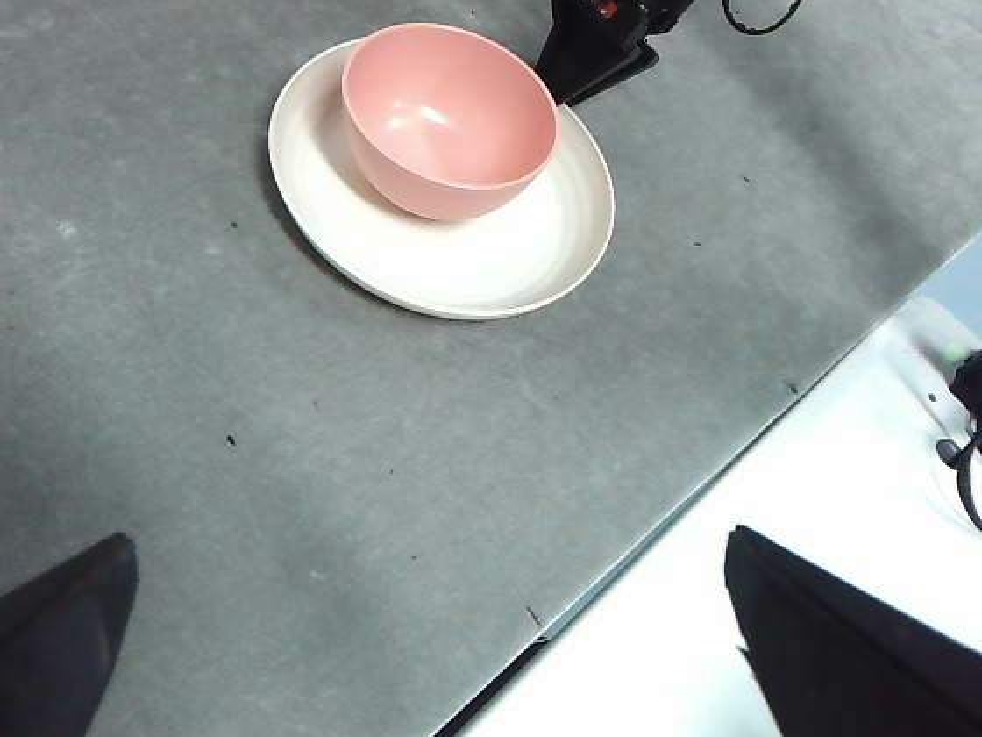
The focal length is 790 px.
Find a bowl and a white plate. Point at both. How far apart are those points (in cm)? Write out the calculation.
Bowl: pixel (449, 114), depth ≈ 48.2 cm
White plate: pixel (509, 262), depth ≈ 45.0 cm
Offset in the image plane ≈ 9.9 cm
Depth offset = 48.2 - 45.0 = 3.2 cm
Distance = sqrt(offset in the image plane^2 + depth offset^2) = sqrt(9.9^2 + 3.2^2) = 10.4 cm
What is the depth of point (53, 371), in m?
0.36
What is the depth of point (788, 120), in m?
0.59
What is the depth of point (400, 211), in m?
0.45
